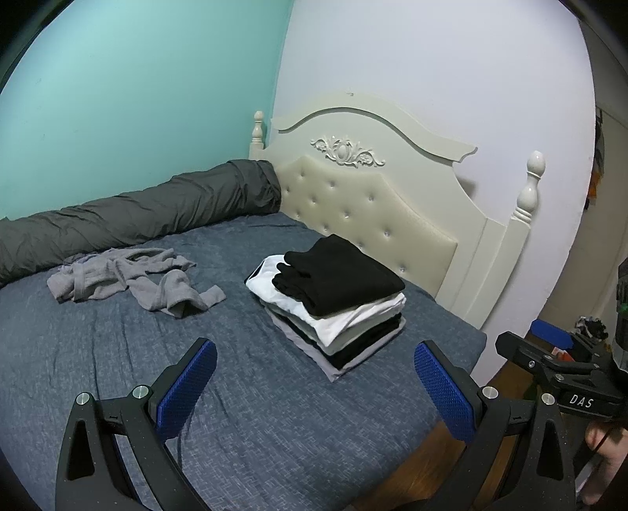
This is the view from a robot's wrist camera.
Question: Which is nearer to the camera, would you say: the headboard at <373, 204> or the bed at <275, 413>?
Answer: bed

Question: depth from camera for the long dark grey rolled blanket at <137, 220>
(in inches) A rough figure will do.
Answer: 33

Question: What's the depth of the grey robe at <130, 281> in this frame? (in inches) A rough figure will do.
Answer: 24

Question: What depth would a depth sensor at the camera report for the spot at pixel <263, 282>? (in inches) A rough figure will do.
Answer: 24

Question: How much farther than the spot at pixel <398, 413> is the spot at pixel <397, 220> from the camera? (in inches) A rough figure will do.
Answer: 15

Question: What's the straight distance from the bed at <275, 413> over to the long dark grey rolled blanket at <137, 220>? (in inches) A rough figure will do.
Answer: 38

Question: The spot at pixel <164, 175> vs the spot at pixel <364, 125>: how much deeper into the scene is the first? (in inches) A rough figure will do.
Answer: 11

